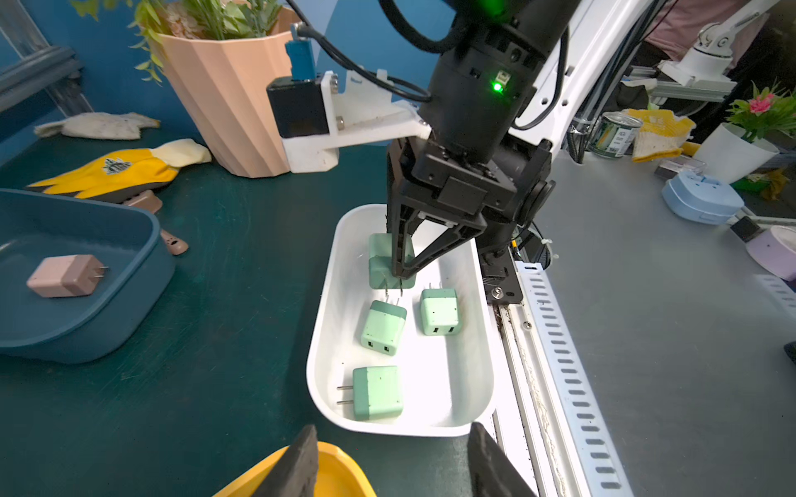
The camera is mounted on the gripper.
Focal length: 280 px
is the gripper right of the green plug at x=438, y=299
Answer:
No.
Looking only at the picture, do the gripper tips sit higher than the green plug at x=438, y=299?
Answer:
No.
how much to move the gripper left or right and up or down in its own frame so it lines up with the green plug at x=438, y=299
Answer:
Move the gripper 1.9 inches right and 3.2 inches down.
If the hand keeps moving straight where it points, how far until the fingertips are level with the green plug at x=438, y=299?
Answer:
7.7 inches or so.
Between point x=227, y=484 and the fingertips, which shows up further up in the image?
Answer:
The fingertips are further up in the image.
